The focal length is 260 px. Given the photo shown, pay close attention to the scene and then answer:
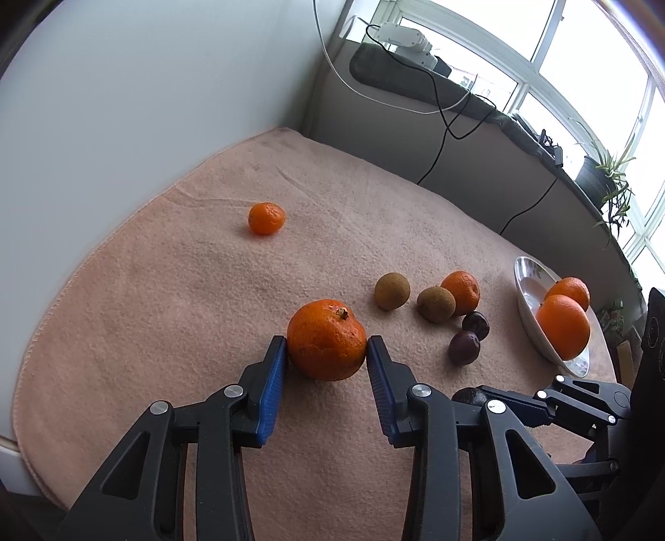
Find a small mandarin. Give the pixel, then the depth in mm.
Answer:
[267,217], 178 mm

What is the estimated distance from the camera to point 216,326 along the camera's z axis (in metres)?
0.126

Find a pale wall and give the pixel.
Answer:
(125, 104)

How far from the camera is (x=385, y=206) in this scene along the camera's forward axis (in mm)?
275

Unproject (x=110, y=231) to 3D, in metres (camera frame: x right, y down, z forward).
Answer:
(-0.145, -0.030, 0.123)

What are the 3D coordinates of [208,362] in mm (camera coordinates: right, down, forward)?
(-59, 42, 112)

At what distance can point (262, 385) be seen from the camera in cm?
8.2

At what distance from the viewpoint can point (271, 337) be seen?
0.441ft

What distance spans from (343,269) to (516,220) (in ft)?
1.696

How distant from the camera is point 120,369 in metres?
0.089

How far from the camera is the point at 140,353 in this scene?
0.099 m

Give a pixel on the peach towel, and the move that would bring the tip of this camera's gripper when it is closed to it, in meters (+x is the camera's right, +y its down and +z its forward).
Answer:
(166,333), offset (-0.084, -0.005, -0.018)

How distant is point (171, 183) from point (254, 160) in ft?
0.341

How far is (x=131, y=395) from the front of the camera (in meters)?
0.084

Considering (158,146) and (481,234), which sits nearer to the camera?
(158,146)

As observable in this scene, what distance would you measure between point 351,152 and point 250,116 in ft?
0.893

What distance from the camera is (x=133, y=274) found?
124 millimetres

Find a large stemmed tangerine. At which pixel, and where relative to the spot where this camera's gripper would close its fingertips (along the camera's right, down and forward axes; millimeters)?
(326,339), offset (0, -8, -25)

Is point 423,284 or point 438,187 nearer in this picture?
point 423,284

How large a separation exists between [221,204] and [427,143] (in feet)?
1.348

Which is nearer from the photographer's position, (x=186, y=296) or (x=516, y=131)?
(x=186, y=296)
